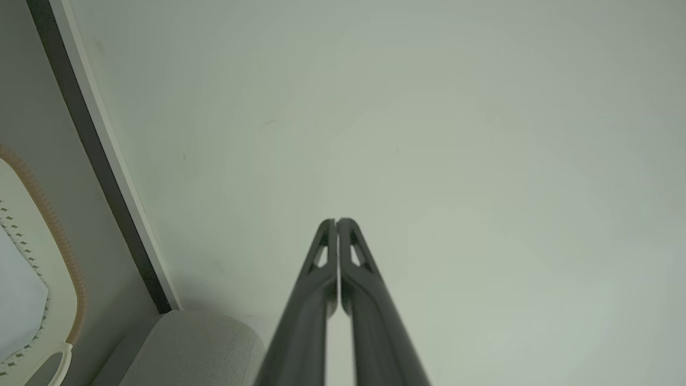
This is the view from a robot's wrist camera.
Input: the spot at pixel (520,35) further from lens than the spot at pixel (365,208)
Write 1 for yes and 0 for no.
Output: 0
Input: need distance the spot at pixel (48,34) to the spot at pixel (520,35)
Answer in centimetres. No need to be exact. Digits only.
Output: 77
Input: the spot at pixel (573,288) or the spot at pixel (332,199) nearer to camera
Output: spot at pixel (332,199)
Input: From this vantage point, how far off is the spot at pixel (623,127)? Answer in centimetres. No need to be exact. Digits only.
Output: 55
